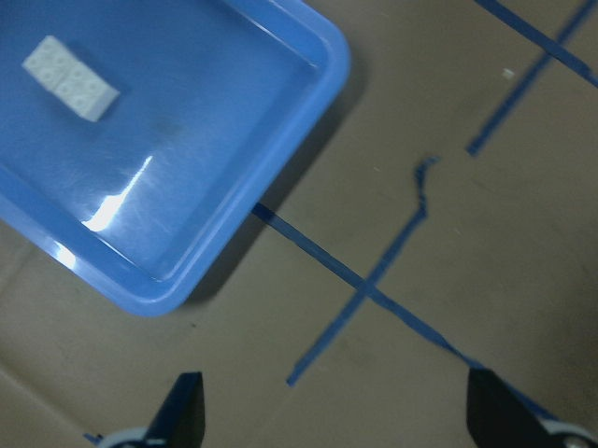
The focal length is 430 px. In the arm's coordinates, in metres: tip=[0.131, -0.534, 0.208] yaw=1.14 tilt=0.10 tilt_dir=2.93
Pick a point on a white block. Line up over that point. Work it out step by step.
White block: pixel (50, 64)
Spot straight below the gripper: (321, 292)
Gap right in the image ≈ -0.217 m
Gap up in the image ≈ 0.193 m
Image right, in the arm's axes = (cos(yaw), sin(yaw)) = (cos(1.14), sin(1.14)) = (0.418, 0.909)
Image up, in the arm's axes = (-sin(yaw), cos(yaw)) = (-0.909, 0.418)
Move = gap right × image right + gap up × image up = -0.217 × (0.418, 0.909) + 0.193 × (-0.909, 0.418) = (-0.266, -0.117) m
Goal = tip + move = (0.131, -0.534) + (-0.266, -0.117) = (-0.135, -0.651) m
Distance to move = √((-0.266)² + (-0.117)²) = 0.291 m
Lined up to begin with (within 0.02 m)? 0.291 ≥ 0.02, so no
